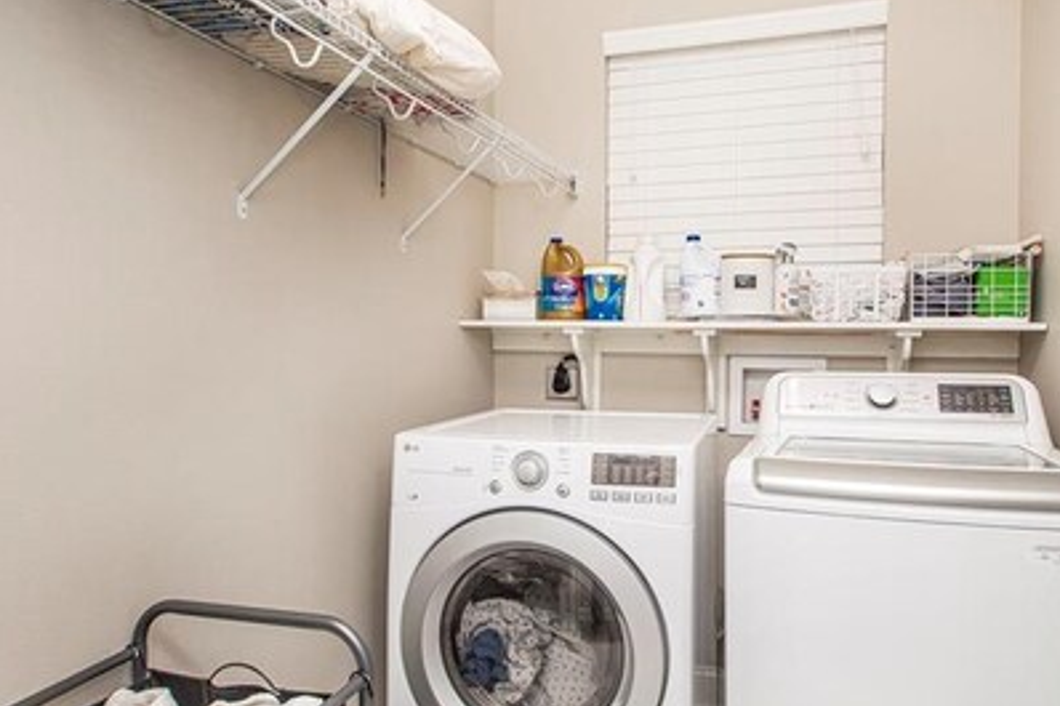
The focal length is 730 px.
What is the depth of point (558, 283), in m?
2.254
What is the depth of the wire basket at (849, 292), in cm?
198.5
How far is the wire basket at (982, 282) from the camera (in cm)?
192.3
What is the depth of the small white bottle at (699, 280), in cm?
209.4
